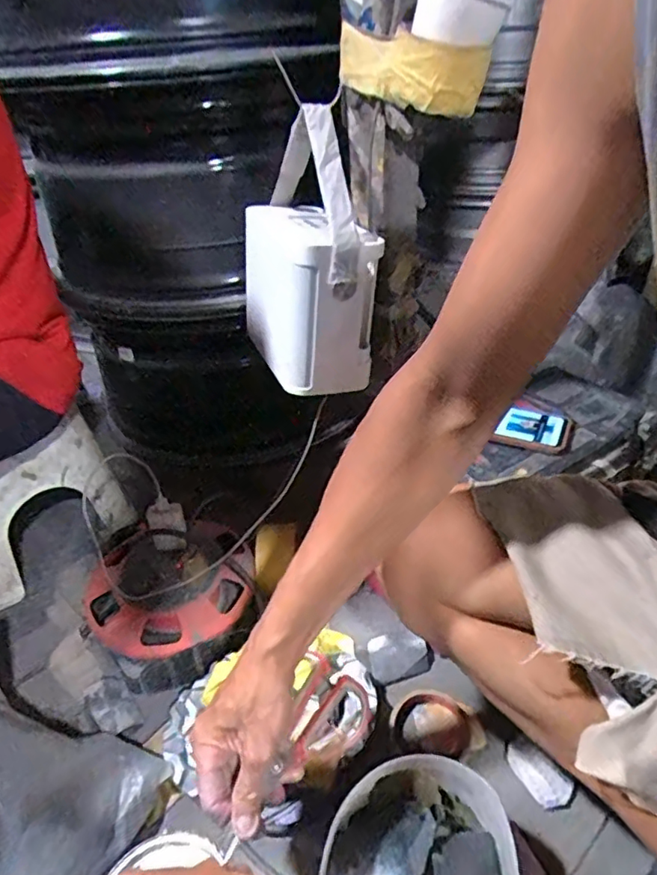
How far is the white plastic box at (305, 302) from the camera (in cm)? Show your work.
Endpoints: (314, 209), (314, 396)
True size ≈ 21.5 cm
Size in the image = 396 - 209 = 187 px
Focal length ≈ 560 px
Depth = focal length × true size / size in the image = 560 × 21.5 / 187 = 64.4 cm
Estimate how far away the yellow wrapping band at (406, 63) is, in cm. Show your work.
Endpoints: (340, 58), (485, 83)
True size ≈ 13.6 cm
Size in the image = √((485 - 340)² + (83 - 58)²) = 147 px
Depth = focal length × true size / size in the image = 560 × 13.6 / 147 = 51.8 cm
